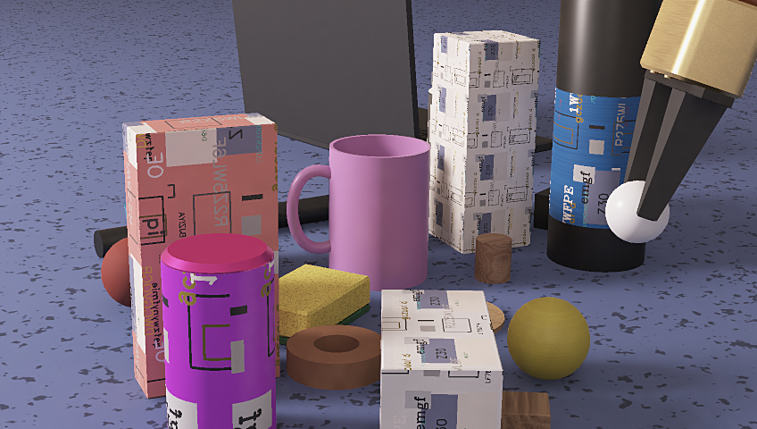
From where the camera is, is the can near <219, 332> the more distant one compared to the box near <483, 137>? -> no
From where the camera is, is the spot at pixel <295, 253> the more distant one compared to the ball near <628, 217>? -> yes
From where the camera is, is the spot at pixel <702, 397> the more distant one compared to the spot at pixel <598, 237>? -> no
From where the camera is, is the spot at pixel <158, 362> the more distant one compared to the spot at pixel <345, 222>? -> no
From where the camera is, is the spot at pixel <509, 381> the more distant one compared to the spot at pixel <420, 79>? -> no
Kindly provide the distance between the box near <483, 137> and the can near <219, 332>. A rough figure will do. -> about 17 inches
